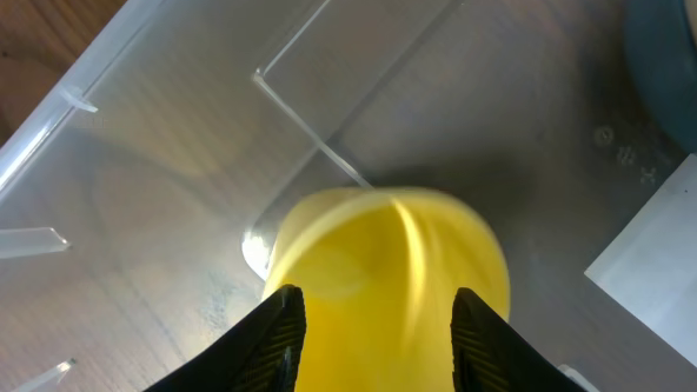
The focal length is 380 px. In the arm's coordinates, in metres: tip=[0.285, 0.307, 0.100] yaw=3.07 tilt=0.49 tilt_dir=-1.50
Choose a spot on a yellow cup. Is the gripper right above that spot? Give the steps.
Yellow cup: pixel (380, 250)
Going straight down, the gripper lands at: (387, 260)
Offset right in the image ≈ -0.003 m
Offset up in the image ≈ 0.005 m
Image right, in the arm's axes = (cos(yaw), sin(yaw)) = (cos(3.07), sin(3.07)) = (-0.997, 0.072)
Image up, in the arm's axes = (-sin(yaw), cos(yaw)) = (-0.072, -0.997)
Move = offset right × image right + offset up × image up = -0.003 × (-0.997, 0.072) + 0.005 × (-0.072, -0.997) = (0.003, -0.005) m
Target = tip + move = (0.285, 0.307) + (0.003, -0.005) = (0.288, 0.302) m
Distance to move = √(0.003² + (-0.005)²) = 0.006 m
Lined up (within 0.02 m)? 0.006 < 0.02, so yes
